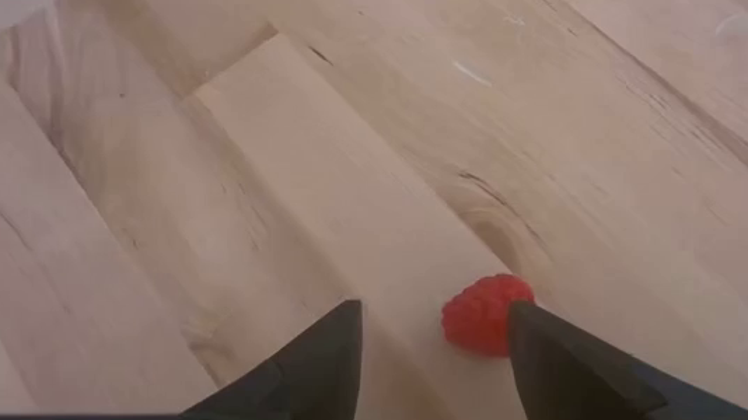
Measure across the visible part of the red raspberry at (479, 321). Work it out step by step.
Physical span ≈ 2.5 cm
Edge pixels: (465, 350), (504, 274)
Span in the image = √((504 − 465)² + (350 − 274)²) = 85 px
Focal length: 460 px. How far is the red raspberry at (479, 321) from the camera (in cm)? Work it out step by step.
Depth = focal length × physical span ÷ span in the image = 460 × 2.5 ÷ 85 = 13.5 cm
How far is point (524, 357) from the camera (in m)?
0.095
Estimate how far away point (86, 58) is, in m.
0.180
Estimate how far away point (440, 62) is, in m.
0.172
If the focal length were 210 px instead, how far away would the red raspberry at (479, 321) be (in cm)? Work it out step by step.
Depth = focal length × physical span ÷ span in the image = 210 × 2.5 ÷ 85 = 6.2 cm
